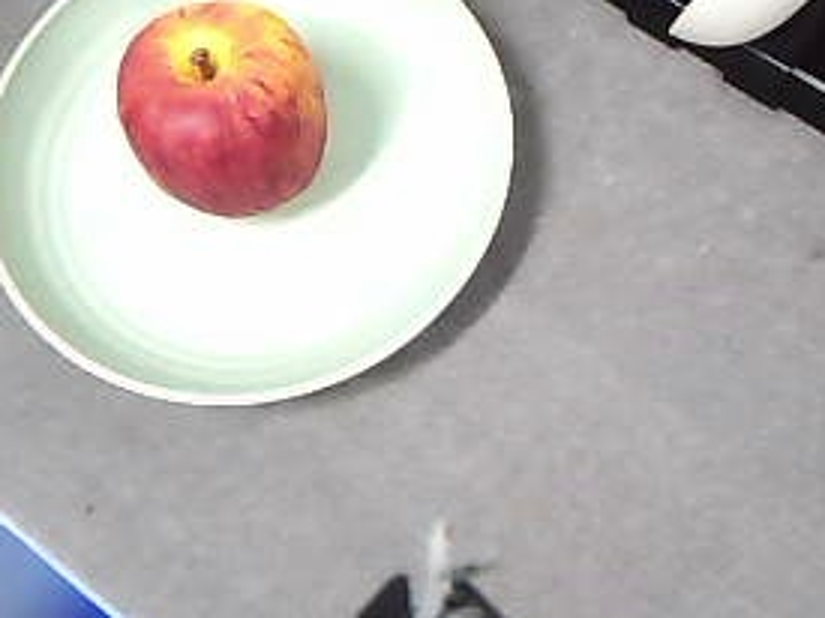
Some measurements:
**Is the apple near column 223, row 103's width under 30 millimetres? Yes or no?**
no

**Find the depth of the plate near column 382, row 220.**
~498 millimetres

